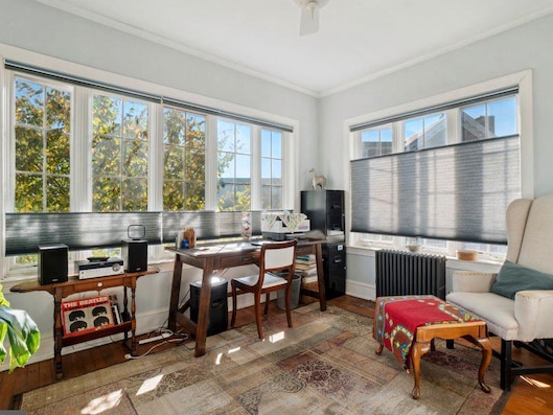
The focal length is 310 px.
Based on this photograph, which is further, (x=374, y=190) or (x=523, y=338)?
(x=374, y=190)

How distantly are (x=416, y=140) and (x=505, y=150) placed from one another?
0.92m

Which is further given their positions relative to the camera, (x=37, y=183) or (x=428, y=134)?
(x=428, y=134)

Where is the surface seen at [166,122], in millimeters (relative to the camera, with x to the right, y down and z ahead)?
(-1073, -831, 3121)

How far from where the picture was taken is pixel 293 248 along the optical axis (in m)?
2.96

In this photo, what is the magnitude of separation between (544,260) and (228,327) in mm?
2644

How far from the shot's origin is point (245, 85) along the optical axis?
3647mm

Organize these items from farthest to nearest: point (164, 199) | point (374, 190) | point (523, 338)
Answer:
point (374, 190) > point (164, 199) > point (523, 338)

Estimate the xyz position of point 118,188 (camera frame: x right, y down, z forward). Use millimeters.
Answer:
(-1393, -166, 2826)

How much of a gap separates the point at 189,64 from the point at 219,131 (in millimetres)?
709

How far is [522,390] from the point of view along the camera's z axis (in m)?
1.91

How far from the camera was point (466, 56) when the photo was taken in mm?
2965

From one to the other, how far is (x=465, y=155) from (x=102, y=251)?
11.3 feet

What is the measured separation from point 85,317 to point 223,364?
116cm

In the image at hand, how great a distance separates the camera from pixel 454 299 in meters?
2.37

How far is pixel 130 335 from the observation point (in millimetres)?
2866

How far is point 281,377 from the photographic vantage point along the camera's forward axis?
6.93ft

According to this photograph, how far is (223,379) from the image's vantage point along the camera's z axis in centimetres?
210

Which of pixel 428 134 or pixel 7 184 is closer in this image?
pixel 7 184

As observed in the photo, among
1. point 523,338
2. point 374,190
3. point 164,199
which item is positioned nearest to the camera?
point 523,338

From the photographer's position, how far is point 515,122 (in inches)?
107

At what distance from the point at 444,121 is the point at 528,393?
2.46 meters

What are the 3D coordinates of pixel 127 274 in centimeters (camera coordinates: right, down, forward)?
(-115, 52, 246)
